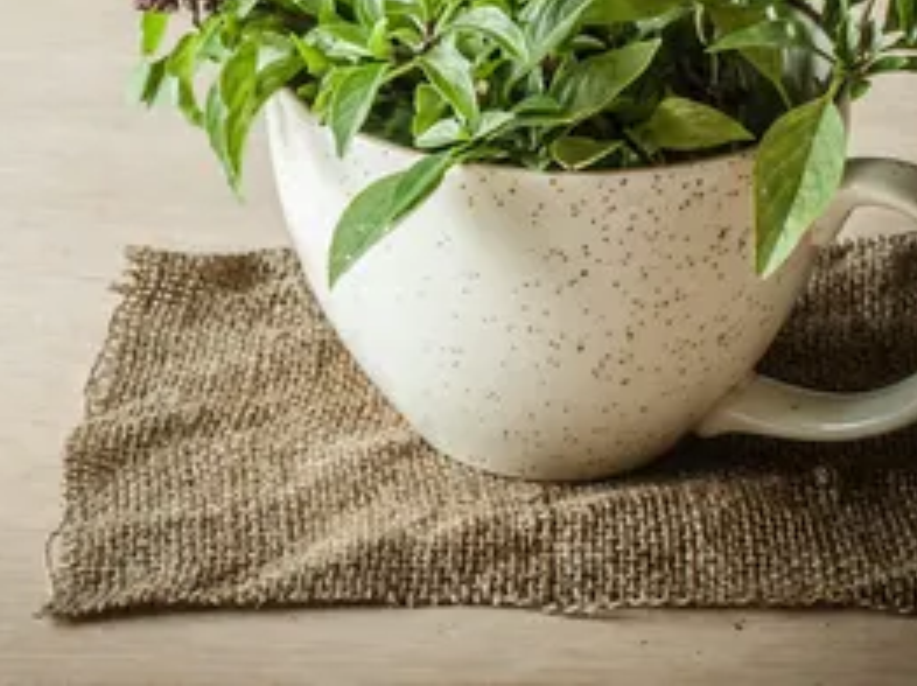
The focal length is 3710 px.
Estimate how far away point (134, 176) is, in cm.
88.8
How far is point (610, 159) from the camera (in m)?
0.710
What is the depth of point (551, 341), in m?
0.717
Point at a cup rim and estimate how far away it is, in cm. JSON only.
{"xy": [533, 173], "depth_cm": 70.1}
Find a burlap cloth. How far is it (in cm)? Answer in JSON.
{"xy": [418, 526], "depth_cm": 72.5}
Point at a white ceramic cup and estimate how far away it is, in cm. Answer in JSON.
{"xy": [603, 302], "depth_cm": 71.2}
